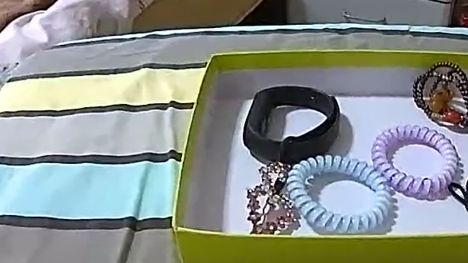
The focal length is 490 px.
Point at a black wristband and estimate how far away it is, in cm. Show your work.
Pixel: (295, 148)
Endpoints: (246, 119), (337, 130)
Size in pixels = √((337 - 246)² + (130 - 119)²) = 92 px
Actual size ≈ 5.3 cm
Depth = focal length · actual size / size in pixels = 490 · 5.3 / 92 = 28.2 cm
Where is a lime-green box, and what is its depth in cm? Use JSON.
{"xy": [211, 249], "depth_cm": 21.1}
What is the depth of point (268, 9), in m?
1.167
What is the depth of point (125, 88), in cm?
34.6
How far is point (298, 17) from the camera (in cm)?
114.8
